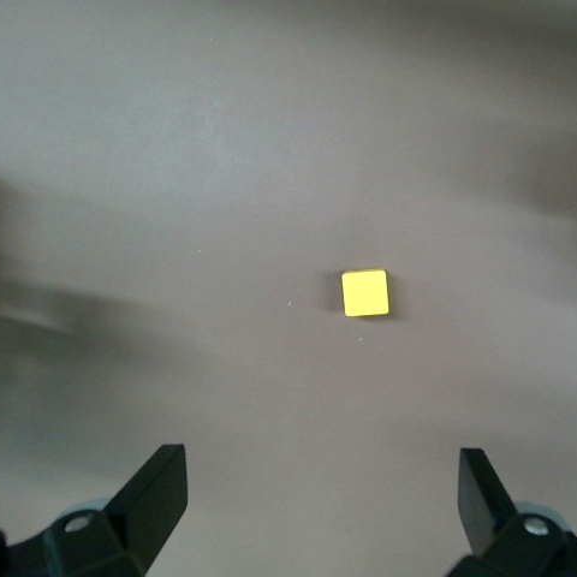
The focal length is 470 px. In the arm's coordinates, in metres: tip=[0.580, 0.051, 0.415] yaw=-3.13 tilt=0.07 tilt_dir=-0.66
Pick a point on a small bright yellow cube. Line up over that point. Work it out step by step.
Small bright yellow cube: pixel (367, 297)
Where the gripper would land: (365, 314)
Gap right in the image ~ 0.004 m
Gap up in the image ~ 0.026 m
Image right, in the arm's axes = (cos(yaw), sin(yaw)) = (cos(-3.13), sin(-3.13)) = (-1.000, -0.012)
Image up, in the arm's axes = (-sin(yaw), cos(yaw)) = (0.012, -1.000)
Move = gap right * image right + gap up * image up = 0.004 * (-1.000, -0.012) + 0.026 * (0.012, -1.000) = (-0.004, -0.026) m
Target = tip + move = (0.580, 0.051) + (-0.004, -0.026) = (0.576, 0.025) m
Distance to move = sqrt((-0.004)**2 + (-0.026)**2) = 0.026 m
Lined up already (within 0.02 m)? 0.026 >= 0.02, so no
